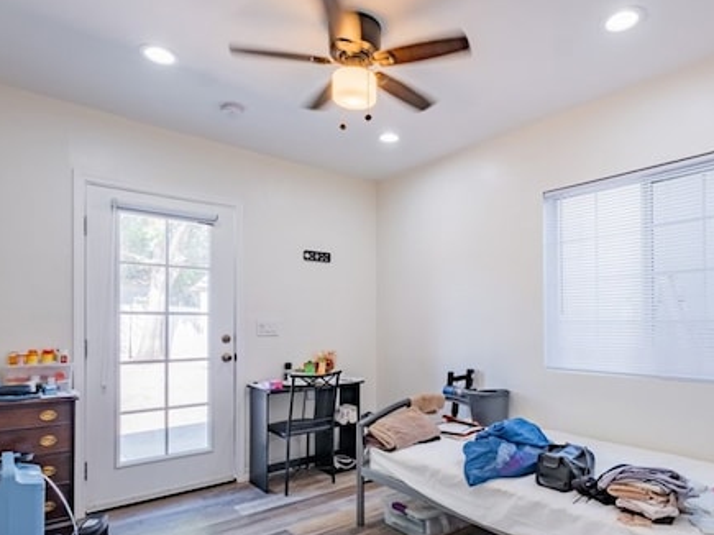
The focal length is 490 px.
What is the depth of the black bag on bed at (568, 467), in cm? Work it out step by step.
Edges: (535, 467), (594, 467)
Real span ≈ 27.5 cm
Span in pixels = 594 − 535 = 59 px
Distance = focal length × real span ÷ span in pixels = 490 × 27.5 ÷ 59 = 228.4 cm
